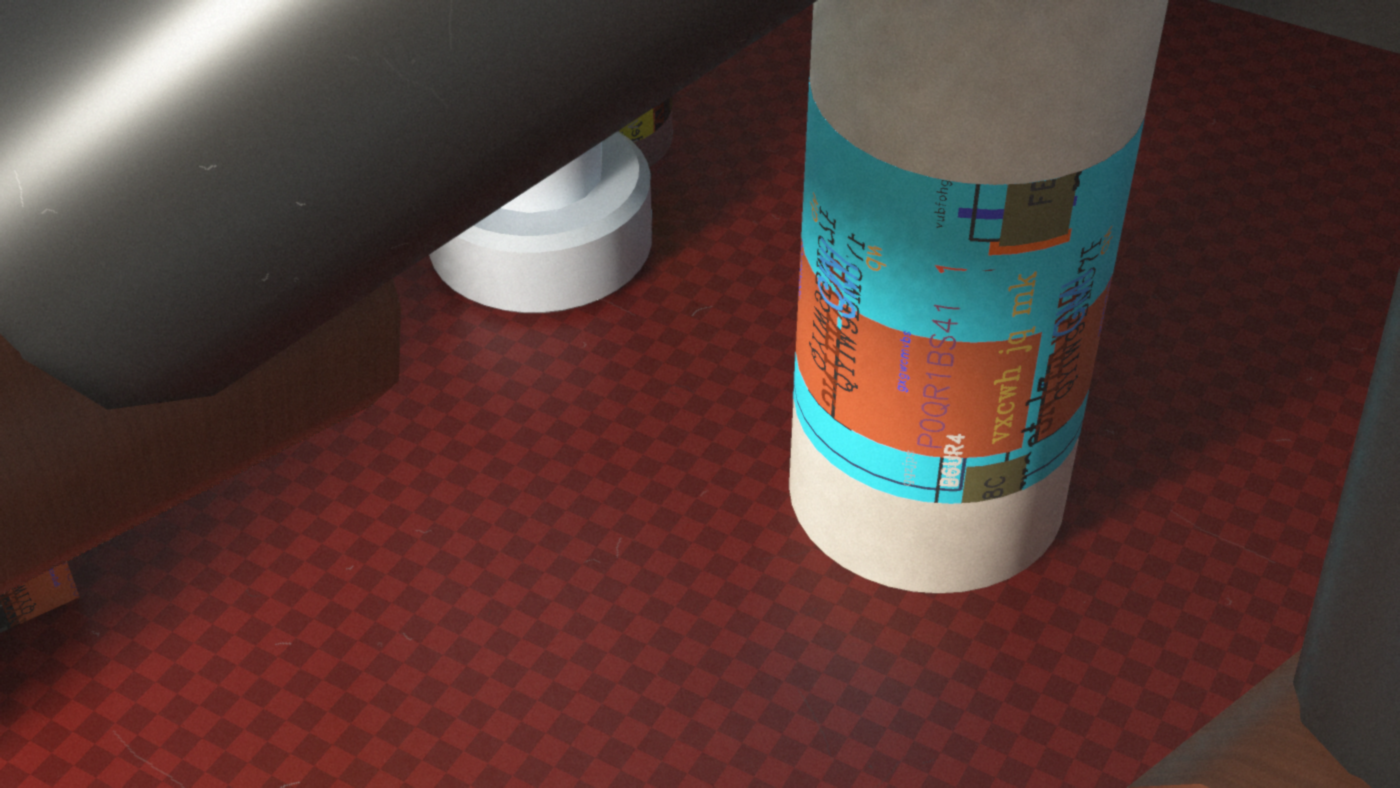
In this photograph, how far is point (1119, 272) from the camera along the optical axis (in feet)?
2.183

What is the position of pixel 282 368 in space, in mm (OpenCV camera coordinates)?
(-63, -4, 276)

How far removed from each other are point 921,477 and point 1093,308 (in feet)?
0.225

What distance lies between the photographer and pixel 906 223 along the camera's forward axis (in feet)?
1.521

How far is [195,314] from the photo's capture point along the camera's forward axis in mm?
244

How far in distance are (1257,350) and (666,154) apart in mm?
236

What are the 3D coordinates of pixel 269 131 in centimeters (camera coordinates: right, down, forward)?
(-5.1, -3.1, 21.9)

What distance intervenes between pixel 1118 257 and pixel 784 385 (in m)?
0.142

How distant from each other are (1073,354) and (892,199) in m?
0.079

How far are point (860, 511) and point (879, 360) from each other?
0.062 metres

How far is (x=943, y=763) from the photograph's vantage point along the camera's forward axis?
0.512 meters

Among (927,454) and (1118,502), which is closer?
(927,454)

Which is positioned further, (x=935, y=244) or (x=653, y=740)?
(x=653, y=740)

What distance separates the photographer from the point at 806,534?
0.573 m

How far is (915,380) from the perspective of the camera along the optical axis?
49.8 centimetres

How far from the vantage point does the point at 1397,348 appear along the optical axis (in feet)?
0.832

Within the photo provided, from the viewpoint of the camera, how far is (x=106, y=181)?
0.751ft

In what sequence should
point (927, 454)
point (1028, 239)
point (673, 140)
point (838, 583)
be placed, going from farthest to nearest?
point (673, 140)
point (838, 583)
point (927, 454)
point (1028, 239)

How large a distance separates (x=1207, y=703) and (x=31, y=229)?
388 millimetres

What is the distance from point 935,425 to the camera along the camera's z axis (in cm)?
50.7

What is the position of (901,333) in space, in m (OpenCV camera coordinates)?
(0.054, -0.016, 0.489)

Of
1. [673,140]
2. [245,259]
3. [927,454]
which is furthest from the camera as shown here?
[673,140]
